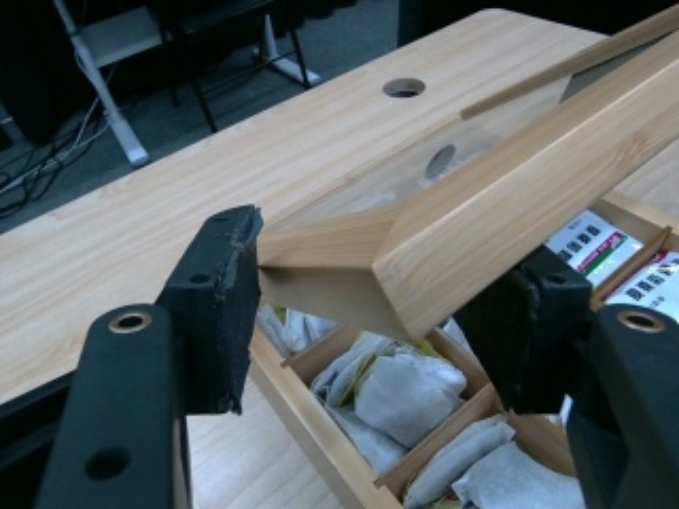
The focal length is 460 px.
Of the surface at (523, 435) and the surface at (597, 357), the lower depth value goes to the surface at (597, 357).
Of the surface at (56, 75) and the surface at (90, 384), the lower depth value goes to the surface at (90, 384).
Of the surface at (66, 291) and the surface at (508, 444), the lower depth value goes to the surface at (508, 444).
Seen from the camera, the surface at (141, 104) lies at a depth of 203.8 centimetres.
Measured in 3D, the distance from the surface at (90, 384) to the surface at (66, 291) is 36.8 centimetres.
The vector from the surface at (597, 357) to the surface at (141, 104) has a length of 228.2 centimetres.
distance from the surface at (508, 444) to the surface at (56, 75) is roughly 226.0 centimetres
